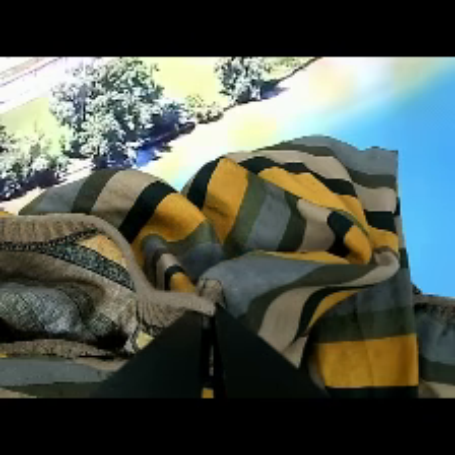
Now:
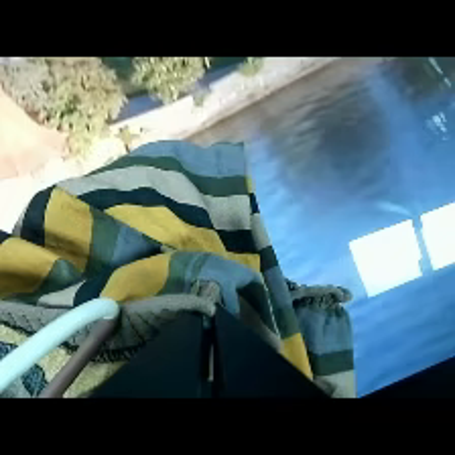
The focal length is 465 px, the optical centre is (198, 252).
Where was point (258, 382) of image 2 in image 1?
on the gripper
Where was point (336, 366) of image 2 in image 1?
[444, 377]
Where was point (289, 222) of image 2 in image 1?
[428, 232]
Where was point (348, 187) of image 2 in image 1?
out of view
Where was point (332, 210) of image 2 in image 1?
out of view
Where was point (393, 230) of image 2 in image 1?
out of view
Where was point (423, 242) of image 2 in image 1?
out of view
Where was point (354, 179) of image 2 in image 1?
out of view
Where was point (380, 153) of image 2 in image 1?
out of view
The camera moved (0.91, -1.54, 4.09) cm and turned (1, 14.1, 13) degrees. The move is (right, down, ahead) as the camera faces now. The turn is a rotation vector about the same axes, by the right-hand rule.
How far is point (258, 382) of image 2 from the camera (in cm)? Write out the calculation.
In image 1: it moves with the camera, so can't triangulate
Estimated depth ≈ 10.3 cm
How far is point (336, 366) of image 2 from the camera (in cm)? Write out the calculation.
In image 1: (444, 377)
Lens distortion: small
Corrected for the turn = (444, 377) rotated by (-1, -14.1, -13) degrees = (333, 332)
Parallax in y = 332 - 366 = -34 px
Pixels from centre = 332 - 252 = 80 px
Depth = (focal length × move down - pixels from centre × move ahead) / parallax = (465 × (-1.54) - 80 × 4.09) / (-34) = (-716.1 - 327.2) / (-34) = -1043.3 / (-34) = 30.7 cm
